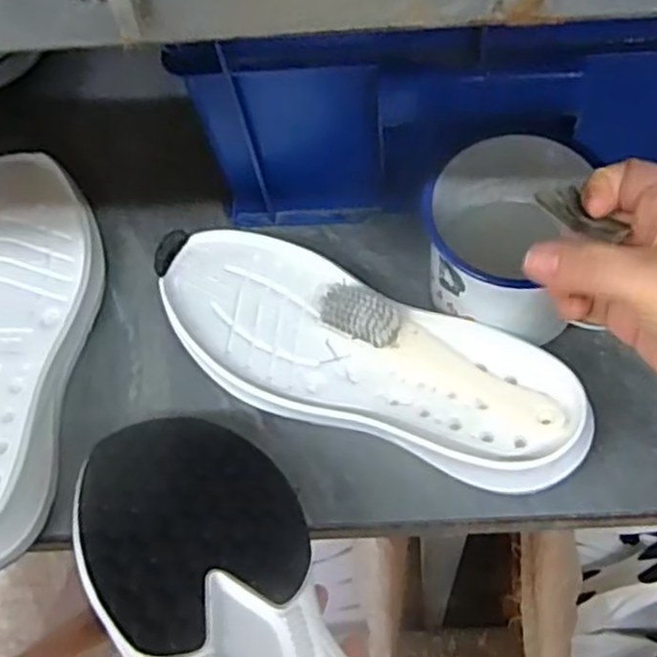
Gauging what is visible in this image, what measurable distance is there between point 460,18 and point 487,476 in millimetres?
339

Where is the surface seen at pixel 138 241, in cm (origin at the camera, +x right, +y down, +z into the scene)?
(-13.4, -5.9, 56.4)

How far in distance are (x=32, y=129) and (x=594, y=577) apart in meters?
0.801

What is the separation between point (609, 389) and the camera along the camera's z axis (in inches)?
18.14

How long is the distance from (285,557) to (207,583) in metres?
0.040

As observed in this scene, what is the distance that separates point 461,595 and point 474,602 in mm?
25

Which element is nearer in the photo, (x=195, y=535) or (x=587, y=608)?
(x=195, y=535)

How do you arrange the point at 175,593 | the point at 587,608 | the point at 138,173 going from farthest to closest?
the point at 587,608 > the point at 138,173 > the point at 175,593

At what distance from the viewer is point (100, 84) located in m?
0.645

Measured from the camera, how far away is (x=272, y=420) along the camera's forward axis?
0.481 metres

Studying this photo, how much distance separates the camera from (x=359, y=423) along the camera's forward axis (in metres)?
0.450

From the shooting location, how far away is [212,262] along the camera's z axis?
0.514 metres

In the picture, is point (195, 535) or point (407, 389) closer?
point (195, 535)

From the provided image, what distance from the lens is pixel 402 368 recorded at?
1.499 feet

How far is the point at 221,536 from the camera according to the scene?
377 mm

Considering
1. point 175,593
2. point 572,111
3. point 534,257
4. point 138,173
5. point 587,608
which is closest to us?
point 534,257

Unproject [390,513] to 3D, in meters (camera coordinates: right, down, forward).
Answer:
(0.038, 0.115, 0.444)

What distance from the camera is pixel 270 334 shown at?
49.0 centimetres

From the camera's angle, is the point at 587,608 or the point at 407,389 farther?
the point at 587,608

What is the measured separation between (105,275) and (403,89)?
0.248 metres

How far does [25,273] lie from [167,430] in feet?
0.618

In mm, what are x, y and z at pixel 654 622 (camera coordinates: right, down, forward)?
(433, 392, 922)

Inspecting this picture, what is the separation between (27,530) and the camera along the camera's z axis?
0.449 metres
